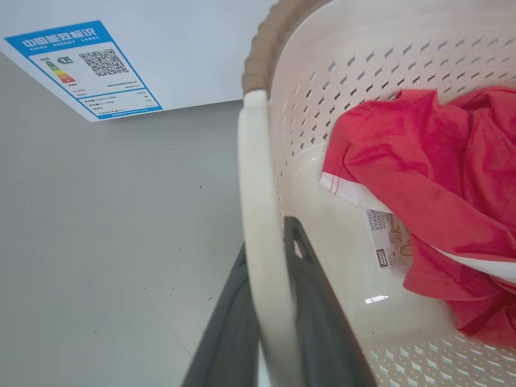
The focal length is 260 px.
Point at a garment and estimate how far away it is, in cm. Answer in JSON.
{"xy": [493, 167], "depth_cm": 18.8}
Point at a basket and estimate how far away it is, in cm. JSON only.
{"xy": [342, 51], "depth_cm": 15.0}
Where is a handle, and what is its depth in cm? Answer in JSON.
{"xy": [275, 39], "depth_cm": 10.3}
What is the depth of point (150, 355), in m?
0.217
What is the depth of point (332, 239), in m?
0.233
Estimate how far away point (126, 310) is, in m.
0.221
